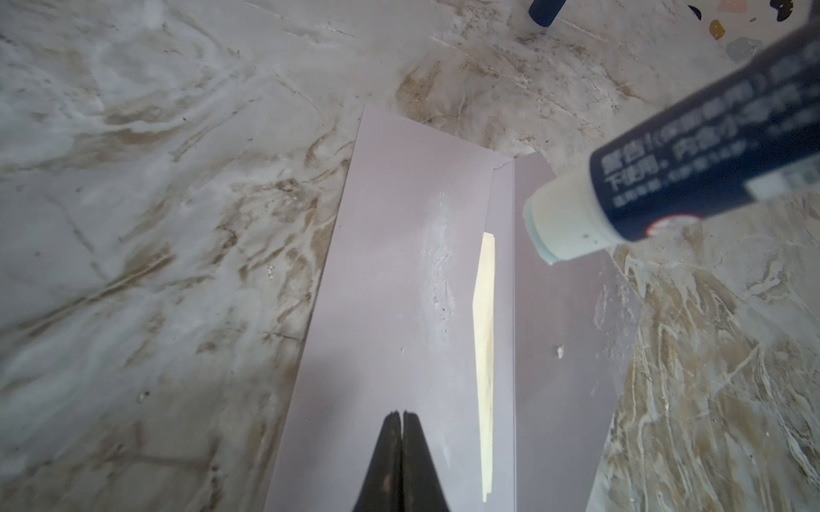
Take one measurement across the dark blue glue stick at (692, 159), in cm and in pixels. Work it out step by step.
Actual span ≈ 2.3 cm
Opposite edges: (663, 111), (724, 212)
Span in pixels = √((724 − 663)² + (212 − 111)²) = 118 px
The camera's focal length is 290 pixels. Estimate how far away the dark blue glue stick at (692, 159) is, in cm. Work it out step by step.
Depth = focal length × actual span / span in pixels = 290 × 2.3 / 118 = 5.7 cm
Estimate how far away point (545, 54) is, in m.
0.261
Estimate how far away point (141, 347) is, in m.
0.115
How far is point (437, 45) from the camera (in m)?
0.223
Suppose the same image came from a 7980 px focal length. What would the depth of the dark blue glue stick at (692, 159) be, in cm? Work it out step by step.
Depth = focal length × actual span / span in pixels = 7980 × 2.3 / 118 = 155.5 cm
